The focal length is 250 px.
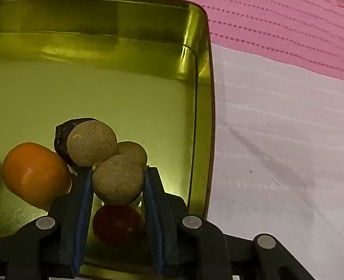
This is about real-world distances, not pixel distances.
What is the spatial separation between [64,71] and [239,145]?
146 millimetres

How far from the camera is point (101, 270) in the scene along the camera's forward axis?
0.10 m

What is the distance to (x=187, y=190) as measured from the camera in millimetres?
161

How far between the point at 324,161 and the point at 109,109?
18.2 cm

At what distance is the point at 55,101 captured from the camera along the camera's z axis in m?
0.17

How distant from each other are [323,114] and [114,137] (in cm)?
19.1

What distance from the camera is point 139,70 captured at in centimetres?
19.0

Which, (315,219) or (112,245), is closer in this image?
(112,245)

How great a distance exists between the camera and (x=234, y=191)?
0.17 metres

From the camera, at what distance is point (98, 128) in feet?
0.38

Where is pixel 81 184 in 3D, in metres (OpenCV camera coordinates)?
(-0.036, 0.019, 0.098)

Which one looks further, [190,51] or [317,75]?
[317,75]

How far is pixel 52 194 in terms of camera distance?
0.389 ft

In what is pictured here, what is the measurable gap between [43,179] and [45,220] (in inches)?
1.86

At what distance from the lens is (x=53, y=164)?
0.12 m

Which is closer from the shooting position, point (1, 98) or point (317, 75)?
point (1, 98)

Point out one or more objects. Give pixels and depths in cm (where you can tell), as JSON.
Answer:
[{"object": "small red tomato", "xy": [117, 224], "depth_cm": 12.5}, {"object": "brown longan", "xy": [117, 179], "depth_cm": 10.6}, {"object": "loose longan", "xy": [134, 153]}]

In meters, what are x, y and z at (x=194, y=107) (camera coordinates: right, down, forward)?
(0.016, -0.023, 0.184)
